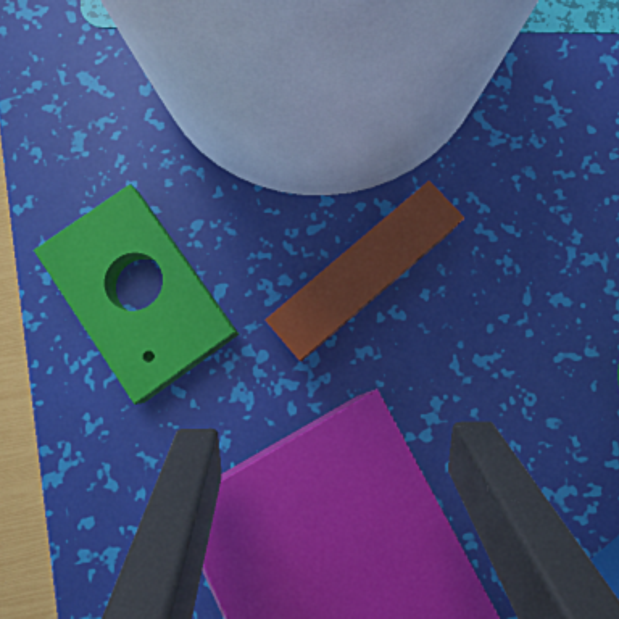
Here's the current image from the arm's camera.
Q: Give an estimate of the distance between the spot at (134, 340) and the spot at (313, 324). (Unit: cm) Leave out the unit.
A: 7
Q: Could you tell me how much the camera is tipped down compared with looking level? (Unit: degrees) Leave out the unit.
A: 82
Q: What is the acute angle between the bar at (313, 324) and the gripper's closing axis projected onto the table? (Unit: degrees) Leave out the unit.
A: 39
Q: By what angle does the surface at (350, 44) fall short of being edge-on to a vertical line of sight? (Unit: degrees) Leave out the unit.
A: 0
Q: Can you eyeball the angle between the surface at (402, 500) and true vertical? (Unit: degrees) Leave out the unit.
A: 66
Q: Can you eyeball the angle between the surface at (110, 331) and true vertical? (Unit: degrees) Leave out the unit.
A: 90
